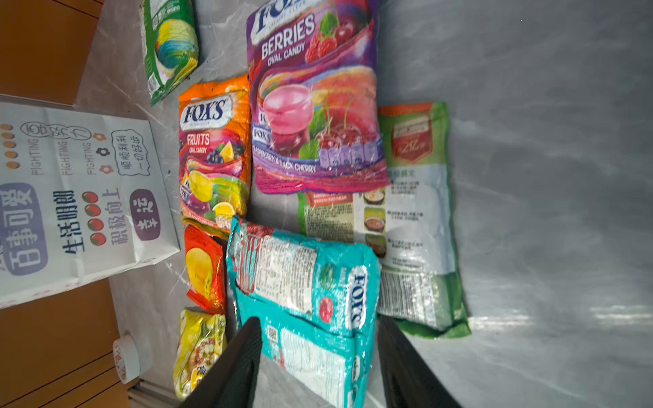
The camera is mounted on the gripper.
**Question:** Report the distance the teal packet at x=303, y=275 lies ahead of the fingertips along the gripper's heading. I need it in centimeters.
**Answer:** Roughly 6.5 cm ahead of the tips.

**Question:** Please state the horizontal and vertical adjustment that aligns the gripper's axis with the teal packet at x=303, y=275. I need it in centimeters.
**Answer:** Go 0.9 cm to the left and 3.7 cm down.

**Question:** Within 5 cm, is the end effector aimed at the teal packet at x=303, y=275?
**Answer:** Yep

